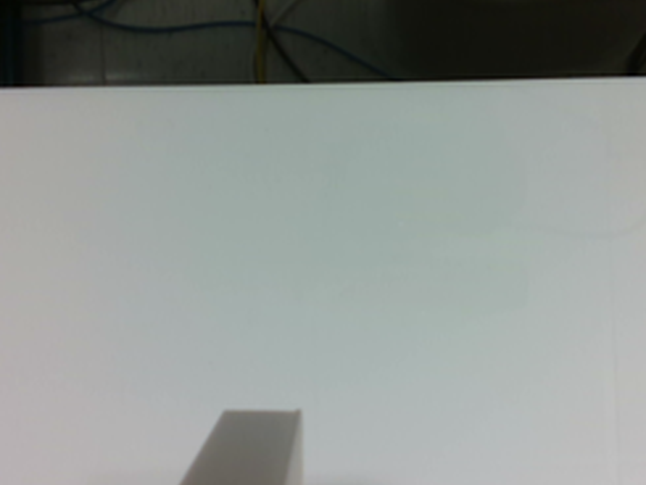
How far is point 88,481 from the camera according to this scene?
1.030 feet

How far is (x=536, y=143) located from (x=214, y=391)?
15.5cm

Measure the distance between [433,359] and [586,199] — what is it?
0.277 ft

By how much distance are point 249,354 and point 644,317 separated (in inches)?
5.95

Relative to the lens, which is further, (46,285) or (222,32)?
(222,32)

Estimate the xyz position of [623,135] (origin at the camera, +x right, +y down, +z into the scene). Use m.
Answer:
(0.114, -0.041, 0.305)

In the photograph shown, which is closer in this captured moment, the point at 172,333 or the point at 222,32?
the point at 172,333

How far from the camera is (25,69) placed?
4.471ft

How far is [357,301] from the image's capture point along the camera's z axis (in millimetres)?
309

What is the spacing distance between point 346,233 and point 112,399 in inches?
4.30

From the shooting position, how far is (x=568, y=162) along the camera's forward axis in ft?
1.003

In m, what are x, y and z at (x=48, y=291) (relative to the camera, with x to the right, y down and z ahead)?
(-0.104, 0.018, 0.312)

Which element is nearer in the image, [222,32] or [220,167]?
[220,167]

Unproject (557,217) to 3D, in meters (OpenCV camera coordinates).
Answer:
(0.089, -0.010, 0.306)

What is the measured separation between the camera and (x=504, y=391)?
1.014 ft

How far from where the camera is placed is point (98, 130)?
309 millimetres

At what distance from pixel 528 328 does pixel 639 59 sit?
1.209m

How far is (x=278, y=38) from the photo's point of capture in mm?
1352

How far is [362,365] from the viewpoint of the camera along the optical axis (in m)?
0.310

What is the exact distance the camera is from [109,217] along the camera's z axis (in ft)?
1.018

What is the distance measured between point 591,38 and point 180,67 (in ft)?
2.198
